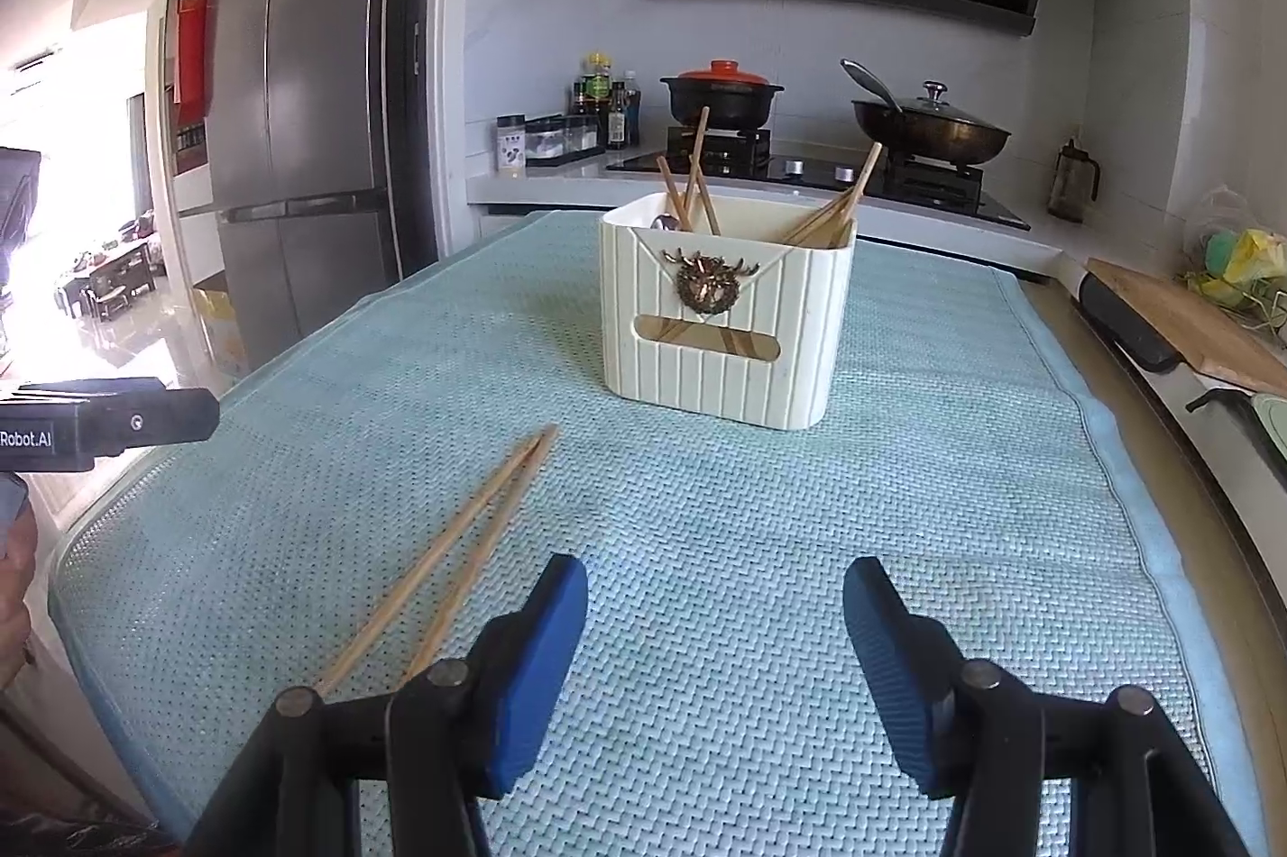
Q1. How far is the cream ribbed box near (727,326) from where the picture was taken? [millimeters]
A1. 337 millimeters

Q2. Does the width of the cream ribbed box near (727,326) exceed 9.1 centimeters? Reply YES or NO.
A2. YES

